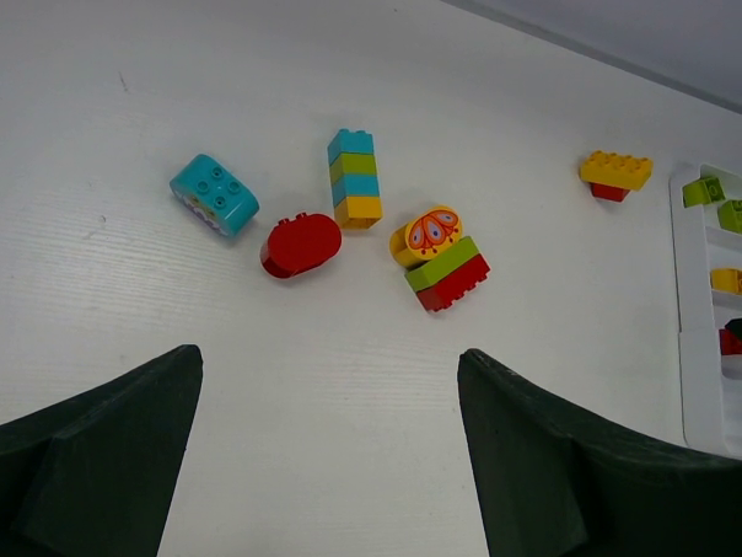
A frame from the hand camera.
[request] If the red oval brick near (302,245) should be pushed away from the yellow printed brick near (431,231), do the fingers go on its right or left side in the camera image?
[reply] right
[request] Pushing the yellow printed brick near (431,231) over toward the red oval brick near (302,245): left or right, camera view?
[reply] left
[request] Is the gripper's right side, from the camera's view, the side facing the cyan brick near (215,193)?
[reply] no
